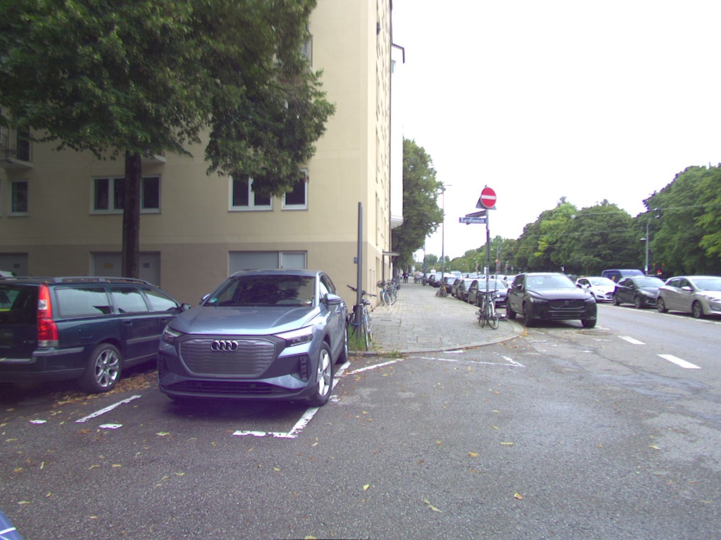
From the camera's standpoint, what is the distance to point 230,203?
51.5 feet

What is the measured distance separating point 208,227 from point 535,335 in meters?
11.0

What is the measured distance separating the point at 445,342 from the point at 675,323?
29.5 feet

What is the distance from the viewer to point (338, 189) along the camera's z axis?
1530cm

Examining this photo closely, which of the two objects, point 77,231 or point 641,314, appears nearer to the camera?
point 77,231

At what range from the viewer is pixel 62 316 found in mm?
4899

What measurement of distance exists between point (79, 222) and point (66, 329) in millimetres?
13578

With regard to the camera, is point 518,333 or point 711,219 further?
point 711,219

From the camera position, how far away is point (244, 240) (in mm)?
15538

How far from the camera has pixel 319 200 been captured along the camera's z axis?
15323mm

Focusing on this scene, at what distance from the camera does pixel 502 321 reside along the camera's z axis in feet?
48.3

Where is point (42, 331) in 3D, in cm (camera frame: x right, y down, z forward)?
(-357, 67, 479)

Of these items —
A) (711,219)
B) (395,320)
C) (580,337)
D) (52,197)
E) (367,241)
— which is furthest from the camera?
(711,219)

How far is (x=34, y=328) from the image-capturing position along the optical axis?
4691mm

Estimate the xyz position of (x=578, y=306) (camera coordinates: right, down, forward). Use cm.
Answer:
(611, 100, 1317)

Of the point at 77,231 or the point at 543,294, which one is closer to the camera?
the point at 543,294

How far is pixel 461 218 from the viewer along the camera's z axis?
1309cm

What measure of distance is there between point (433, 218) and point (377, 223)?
3117 cm

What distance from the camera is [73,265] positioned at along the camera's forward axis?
16.2 metres

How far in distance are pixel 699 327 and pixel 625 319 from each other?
8.81ft

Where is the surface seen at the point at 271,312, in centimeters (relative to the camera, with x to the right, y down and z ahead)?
(-99, 46, 490)

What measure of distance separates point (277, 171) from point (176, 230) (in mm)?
8093

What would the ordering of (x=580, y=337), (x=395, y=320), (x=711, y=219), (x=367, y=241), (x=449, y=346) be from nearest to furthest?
(x=449, y=346) → (x=580, y=337) → (x=395, y=320) → (x=367, y=241) → (x=711, y=219)
